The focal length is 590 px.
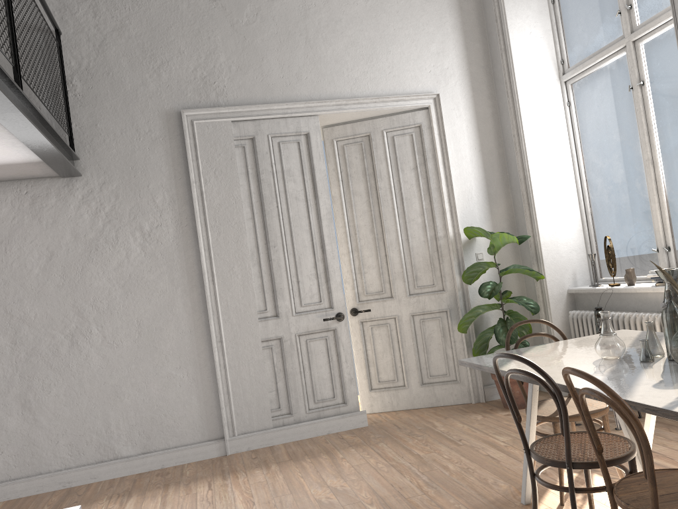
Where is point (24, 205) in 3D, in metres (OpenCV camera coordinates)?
(-2.51, -0.43, 4.69)

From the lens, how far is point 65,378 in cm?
468

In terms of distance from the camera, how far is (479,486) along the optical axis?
11.4 feet

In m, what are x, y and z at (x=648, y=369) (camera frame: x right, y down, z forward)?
(1.28, 0.45, 2.43)

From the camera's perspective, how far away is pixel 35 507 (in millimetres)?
4241

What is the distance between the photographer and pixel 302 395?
513 centimetres

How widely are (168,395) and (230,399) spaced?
50 cm

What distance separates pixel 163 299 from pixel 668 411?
394 cm

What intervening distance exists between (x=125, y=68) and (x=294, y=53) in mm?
1457

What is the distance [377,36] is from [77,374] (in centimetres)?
395

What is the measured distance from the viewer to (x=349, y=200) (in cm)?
571

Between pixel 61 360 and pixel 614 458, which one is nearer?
pixel 614 458

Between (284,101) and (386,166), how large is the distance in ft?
3.75

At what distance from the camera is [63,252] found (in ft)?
15.5

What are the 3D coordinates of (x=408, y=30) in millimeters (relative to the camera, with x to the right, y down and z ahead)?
(661, -2170, 5559)

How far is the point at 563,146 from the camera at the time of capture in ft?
17.9

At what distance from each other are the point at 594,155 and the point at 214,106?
3.39 m

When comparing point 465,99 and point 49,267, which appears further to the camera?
point 465,99

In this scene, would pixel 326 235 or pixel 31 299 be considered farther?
pixel 326 235

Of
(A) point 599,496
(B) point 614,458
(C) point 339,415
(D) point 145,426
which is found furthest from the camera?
(C) point 339,415

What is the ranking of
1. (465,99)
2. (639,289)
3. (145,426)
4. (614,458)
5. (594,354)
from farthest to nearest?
(465,99), (145,426), (639,289), (594,354), (614,458)

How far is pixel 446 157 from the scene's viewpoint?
553cm

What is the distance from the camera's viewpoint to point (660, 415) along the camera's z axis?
1875mm
